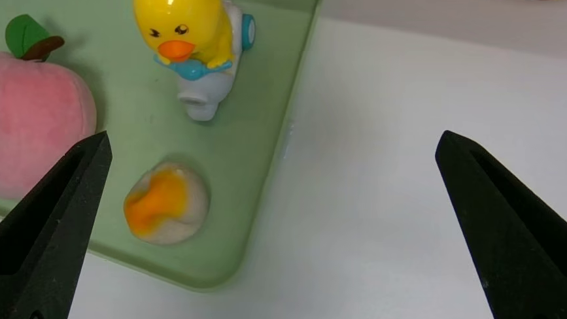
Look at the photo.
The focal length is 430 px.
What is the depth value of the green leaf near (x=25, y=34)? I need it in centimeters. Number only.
31.1
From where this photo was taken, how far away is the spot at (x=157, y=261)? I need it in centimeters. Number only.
31.8
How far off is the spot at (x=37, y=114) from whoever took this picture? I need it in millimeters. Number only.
268
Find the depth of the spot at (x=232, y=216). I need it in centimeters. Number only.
31.8
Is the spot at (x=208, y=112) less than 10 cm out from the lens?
nope
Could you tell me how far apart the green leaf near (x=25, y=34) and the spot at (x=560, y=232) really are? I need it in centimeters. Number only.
35.7
